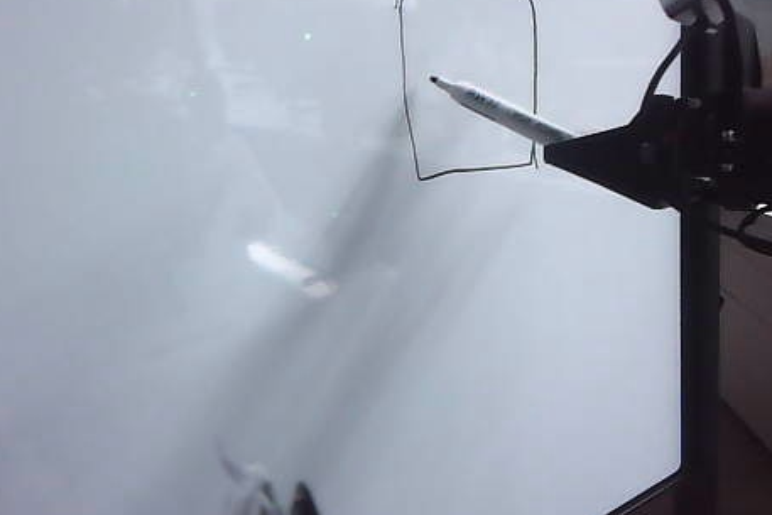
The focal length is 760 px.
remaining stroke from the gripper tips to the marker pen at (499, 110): 39.5 centimeters
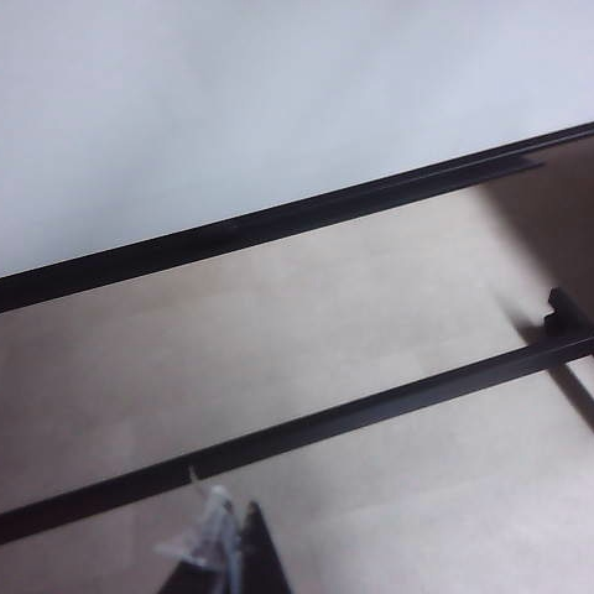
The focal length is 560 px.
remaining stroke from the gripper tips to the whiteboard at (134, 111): 34.8 centimeters
